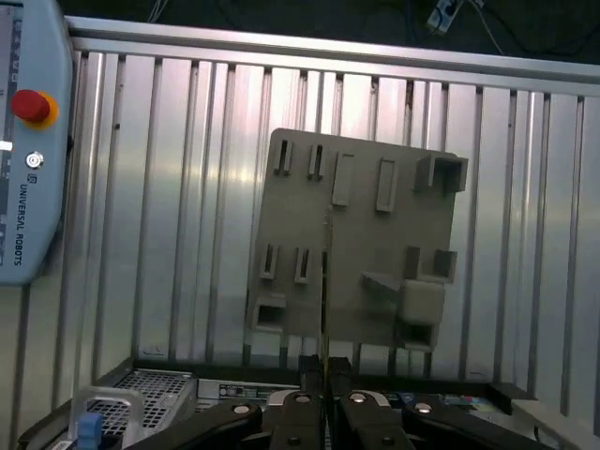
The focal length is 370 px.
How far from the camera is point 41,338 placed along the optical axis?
38.9 centimetres

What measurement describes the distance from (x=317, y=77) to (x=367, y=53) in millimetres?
62

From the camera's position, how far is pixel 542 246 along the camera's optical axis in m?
0.414

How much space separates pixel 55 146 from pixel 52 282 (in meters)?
0.143

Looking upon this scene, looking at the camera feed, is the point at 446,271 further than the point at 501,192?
No

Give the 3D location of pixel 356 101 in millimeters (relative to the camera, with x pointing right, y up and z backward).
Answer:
(64, 143, -410)

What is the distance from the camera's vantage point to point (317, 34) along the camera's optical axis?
124.8 cm

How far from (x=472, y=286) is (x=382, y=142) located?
7.39 inches

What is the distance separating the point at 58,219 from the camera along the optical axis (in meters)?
0.369

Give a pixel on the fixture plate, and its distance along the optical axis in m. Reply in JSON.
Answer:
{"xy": [356, 254], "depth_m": 0.398}

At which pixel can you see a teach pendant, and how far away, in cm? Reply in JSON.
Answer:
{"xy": [28, 141], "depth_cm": 36.1}

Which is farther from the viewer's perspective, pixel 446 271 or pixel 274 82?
pixel 274 82

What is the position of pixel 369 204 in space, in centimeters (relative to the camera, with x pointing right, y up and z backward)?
(7.6, 2.7, -39.9)

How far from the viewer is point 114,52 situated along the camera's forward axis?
0.402 m

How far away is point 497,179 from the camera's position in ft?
1.358

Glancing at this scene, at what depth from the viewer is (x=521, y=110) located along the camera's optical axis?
0.417 m

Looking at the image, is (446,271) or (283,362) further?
(283,362)

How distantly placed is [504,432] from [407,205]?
324 mm

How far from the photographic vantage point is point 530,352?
16.13 inches
